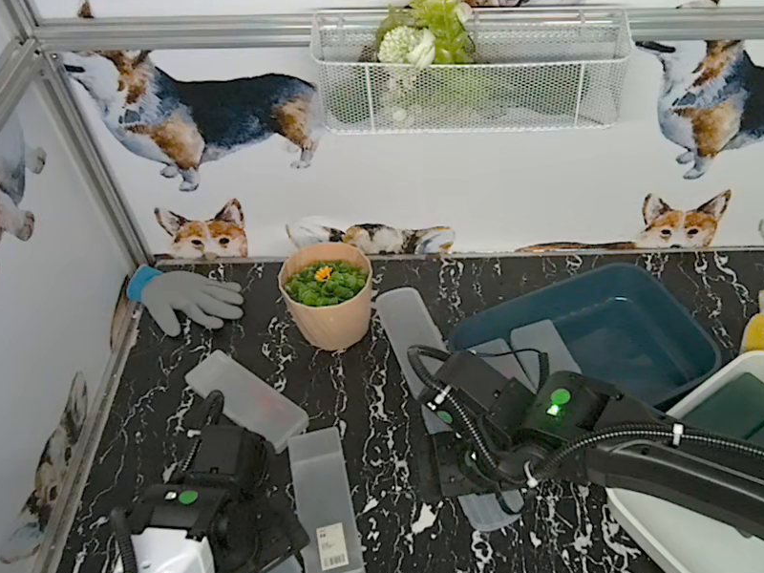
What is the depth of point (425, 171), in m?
1.16
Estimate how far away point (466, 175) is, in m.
1.16
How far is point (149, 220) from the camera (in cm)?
121.2
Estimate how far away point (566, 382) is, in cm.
58.0
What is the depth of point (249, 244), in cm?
126.9
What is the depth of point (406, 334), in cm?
112.5
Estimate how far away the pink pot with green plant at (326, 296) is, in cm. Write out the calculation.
Endpoints: (326, 243), (326, 349)
Actual span: about 16.3 cm
Apparent span = 349 - 243 = 106 px
Focal length: about 710 px
Depth = focal length * actual span / apparent span = 710 * 16.3 / 106 = 109.2 cm
